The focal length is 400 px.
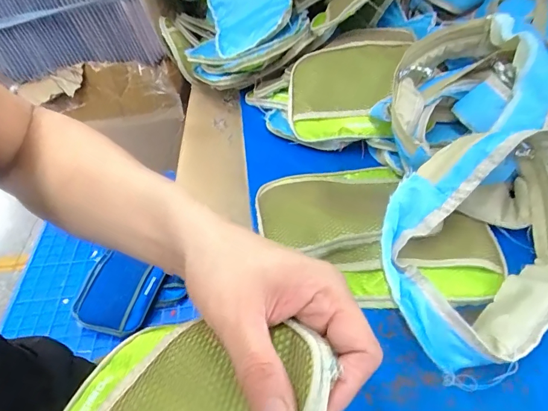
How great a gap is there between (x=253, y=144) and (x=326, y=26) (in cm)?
22.3

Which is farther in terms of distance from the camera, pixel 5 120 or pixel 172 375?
pixel 5 120

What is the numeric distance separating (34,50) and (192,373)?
941 mm

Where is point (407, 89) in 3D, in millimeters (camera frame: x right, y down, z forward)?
(150, -131, 445)

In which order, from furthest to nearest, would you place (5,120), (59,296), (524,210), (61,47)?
(61,47) → (59,296) → (524,210) → (5,120)

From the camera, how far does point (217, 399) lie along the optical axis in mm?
201

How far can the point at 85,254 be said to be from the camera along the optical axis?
0.86m

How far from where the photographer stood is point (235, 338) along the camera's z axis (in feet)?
0.66

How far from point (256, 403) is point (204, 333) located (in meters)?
0.06

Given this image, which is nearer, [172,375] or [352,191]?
[172,375]

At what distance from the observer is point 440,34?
18.27 inches

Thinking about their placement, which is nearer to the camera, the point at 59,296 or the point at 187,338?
the point at 187,338

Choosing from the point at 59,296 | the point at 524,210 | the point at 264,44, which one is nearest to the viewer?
the point at 524,210

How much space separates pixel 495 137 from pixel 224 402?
327mm

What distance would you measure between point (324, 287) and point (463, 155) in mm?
233

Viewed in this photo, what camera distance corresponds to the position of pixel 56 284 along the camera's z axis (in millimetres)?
814

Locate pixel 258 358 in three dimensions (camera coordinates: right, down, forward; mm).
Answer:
(-7, 75, 194)

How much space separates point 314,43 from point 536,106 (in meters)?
0.30

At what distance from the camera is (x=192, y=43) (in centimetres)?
73.1

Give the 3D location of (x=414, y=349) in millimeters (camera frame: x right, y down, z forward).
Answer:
(119, 122, 336)

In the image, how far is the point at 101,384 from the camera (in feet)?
0.76

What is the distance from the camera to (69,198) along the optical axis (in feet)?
1.04

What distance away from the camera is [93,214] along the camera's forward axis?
0.30 meters
